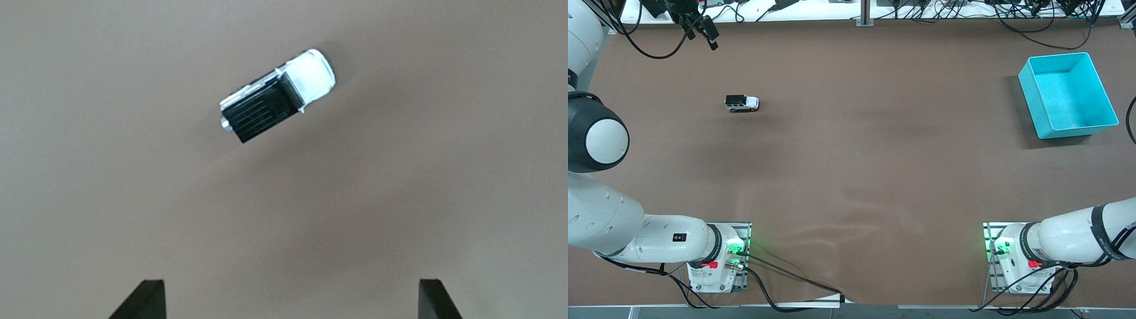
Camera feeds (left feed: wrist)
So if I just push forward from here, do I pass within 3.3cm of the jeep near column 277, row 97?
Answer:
nope
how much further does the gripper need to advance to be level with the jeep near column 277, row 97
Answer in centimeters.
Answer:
30.1cm
